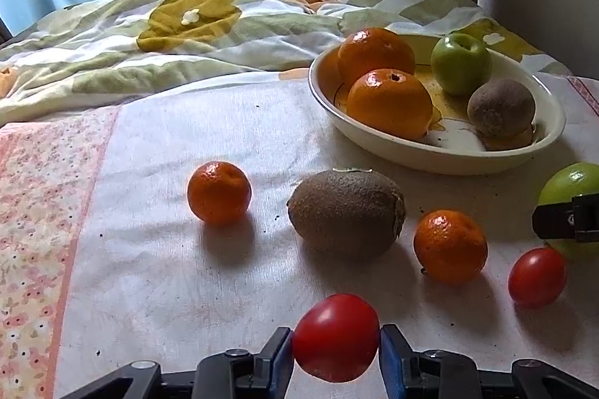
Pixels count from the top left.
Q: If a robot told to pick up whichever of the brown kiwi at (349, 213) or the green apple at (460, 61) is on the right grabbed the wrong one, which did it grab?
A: The brown kiwi
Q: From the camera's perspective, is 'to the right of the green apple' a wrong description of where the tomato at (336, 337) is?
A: Yes
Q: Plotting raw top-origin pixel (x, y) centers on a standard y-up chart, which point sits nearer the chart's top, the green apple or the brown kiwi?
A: The brown kiwi
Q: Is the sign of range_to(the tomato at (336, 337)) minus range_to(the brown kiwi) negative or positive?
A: Negative
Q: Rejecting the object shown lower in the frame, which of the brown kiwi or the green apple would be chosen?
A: The green apple
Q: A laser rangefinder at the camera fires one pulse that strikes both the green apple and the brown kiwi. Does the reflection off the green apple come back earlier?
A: No
